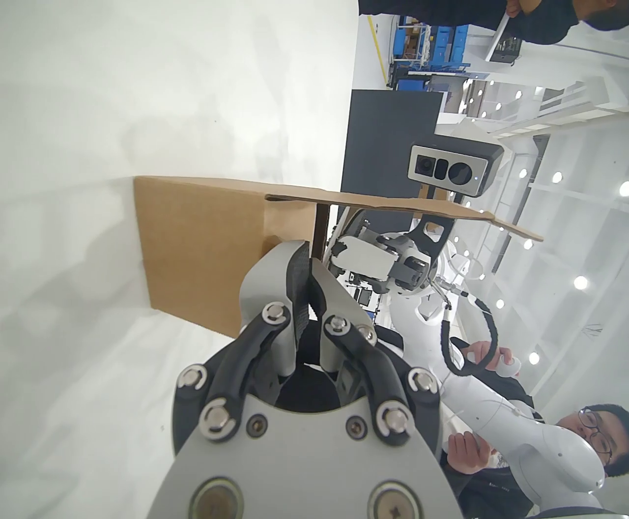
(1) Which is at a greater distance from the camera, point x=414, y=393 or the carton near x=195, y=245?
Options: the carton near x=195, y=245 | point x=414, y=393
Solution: the carton near x=195, y=245
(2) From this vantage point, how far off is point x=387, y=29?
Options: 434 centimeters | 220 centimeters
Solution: 434 centimeters
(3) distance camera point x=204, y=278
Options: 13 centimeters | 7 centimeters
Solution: 13 centimeters
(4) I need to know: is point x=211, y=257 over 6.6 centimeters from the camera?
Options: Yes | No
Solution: Yes
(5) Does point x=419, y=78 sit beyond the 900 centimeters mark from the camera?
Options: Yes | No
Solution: No
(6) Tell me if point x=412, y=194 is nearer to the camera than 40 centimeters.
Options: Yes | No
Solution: No
